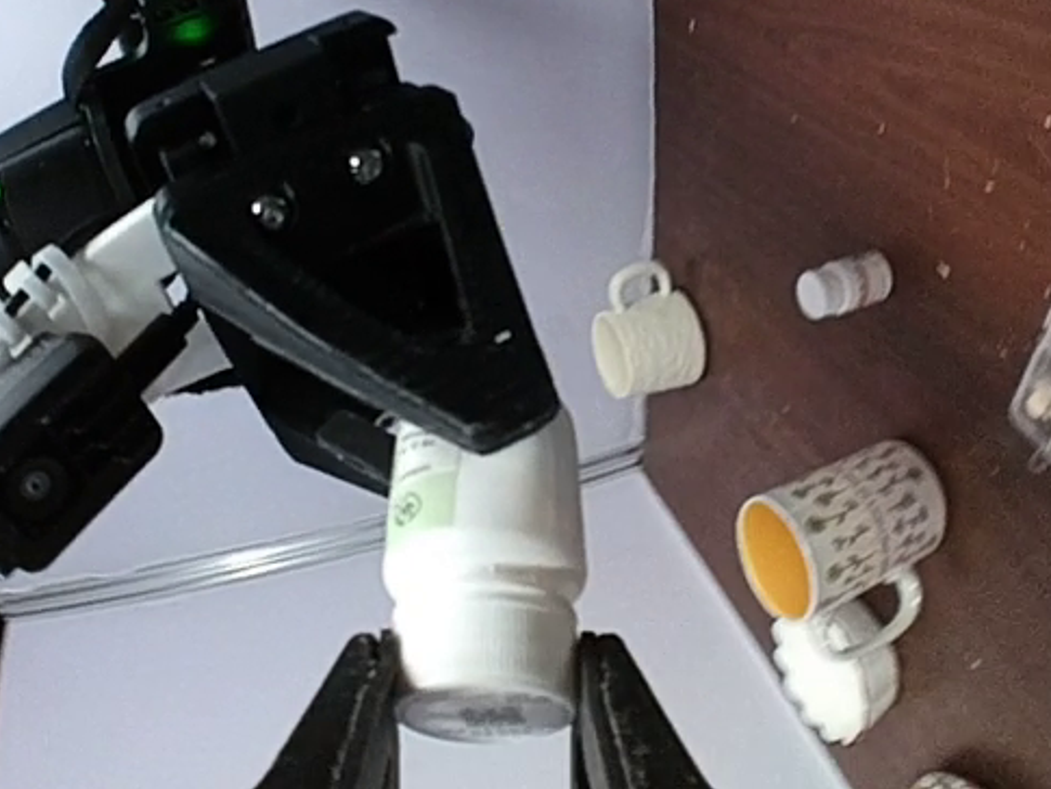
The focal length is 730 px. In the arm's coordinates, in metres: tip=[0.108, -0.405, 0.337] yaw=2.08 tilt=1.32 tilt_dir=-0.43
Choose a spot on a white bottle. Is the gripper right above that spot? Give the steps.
White bottle: at (484, 529)
Going straight down, the gripper lands: right of the picture
Error right in the picture ≈ -0.018 m
Error up in the picture ≈ 0.010 m
Picture right, in the arm's axes = (cos(yaw), sin(yaw)) = (cos(2.08), sin(2.08)) = (-0.487, 0.873)
Picture up, in the arm's axes = (-sin(yaw), cos(yaw)) = (-0.873, -0.487)
Move = error right × picture right + error up × picture up = -0.018 × (-0.487, 0.873) + 0.010 × (-0.873, -0.487) = (0.000, -0.021) m
New position = tip + move = (0.108, -0.405) + (0.000, -0.021) = (0.108, -0.426) m
Length of the move = √(0.000² + (-0.021)²) = 0.021 m
Lined up (within 0.02 m)? 0.021 ≥ 0.02, so no
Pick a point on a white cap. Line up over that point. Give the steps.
White cap: at (484, 651)
Going straight down, the gripper lands: right of the picture
Error right in the picture ≈ -0.003 m
Error up in the picture ≈ 0.012 m
Picture right, in the arm's axes = (cos(yaw), sin(yaw)) = (cos(2.08), sin(2.08)) = (-0.487, 0.873)
Picture up, in the arm's axes = (-sin(yaw), cos(yaw)) = (-0.873, -0.487)
Move = error right × picture right + error up × picture up = -0.003 × (-0.487, 0.873) + 0.012 × (-0.873, -0.487) = (-0.009, -0.008) m
New position = tip + move = (0.108, -0.405) + (-0.009, -0.008) = (0.099, -0.413) m
Length of the move = √((-0.009)² + (-0.008)²) = 0.012 m
Already lined up (within 0.02 m)? 0.012 < 0.02, so yes
